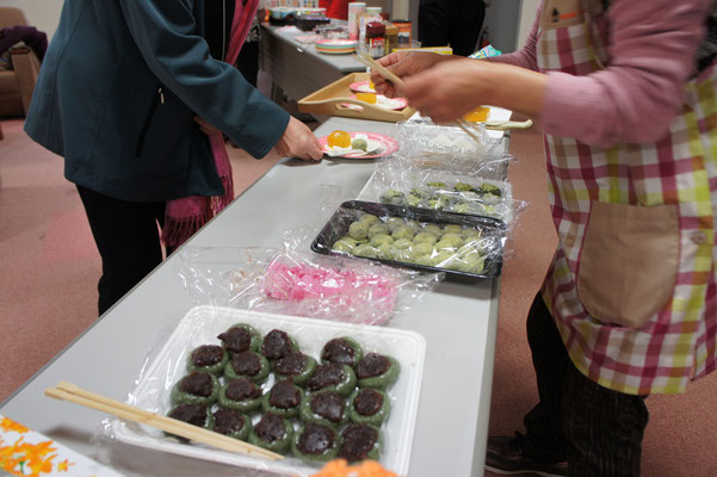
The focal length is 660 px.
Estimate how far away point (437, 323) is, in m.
0.770
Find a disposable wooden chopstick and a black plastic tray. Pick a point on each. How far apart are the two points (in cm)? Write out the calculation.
Disposable wooden chopstick: pixel (155, 420), depth ≈ 61.1 cm
Black plastic tray: pixel (414, 215), depth ≈ 95.1 cm
Difference across the image ≈ 33.8 cm
Depth difference = 95.1 - 61.1 = 34.0 cm
Total distance = sqrt(difference across the image^2 + depth difference^2) = sqrt(33.8^2 + 34.0^2) = 47.9 cm
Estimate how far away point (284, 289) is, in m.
0.803
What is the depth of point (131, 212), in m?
1.061
